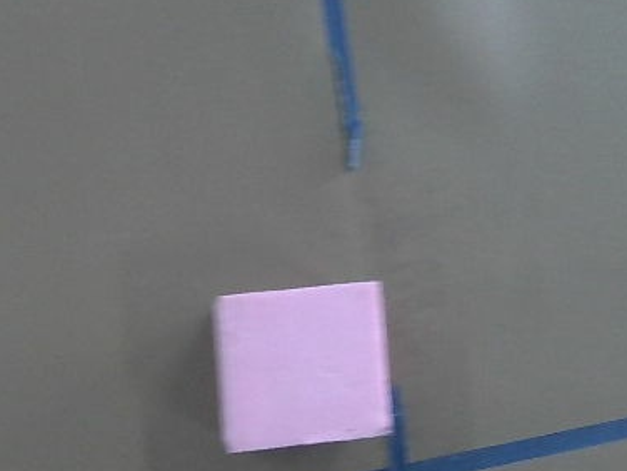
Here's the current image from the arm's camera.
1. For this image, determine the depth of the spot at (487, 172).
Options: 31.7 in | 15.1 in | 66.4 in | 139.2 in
15.1 in
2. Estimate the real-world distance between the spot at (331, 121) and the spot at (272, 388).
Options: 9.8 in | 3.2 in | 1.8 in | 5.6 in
5.6 in
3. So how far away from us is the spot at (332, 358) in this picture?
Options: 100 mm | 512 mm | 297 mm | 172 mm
297 mm
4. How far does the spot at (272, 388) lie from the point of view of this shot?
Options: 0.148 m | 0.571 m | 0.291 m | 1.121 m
0.291 m
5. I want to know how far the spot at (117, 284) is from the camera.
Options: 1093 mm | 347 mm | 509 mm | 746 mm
347 mm
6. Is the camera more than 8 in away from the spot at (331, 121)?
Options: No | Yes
Yes
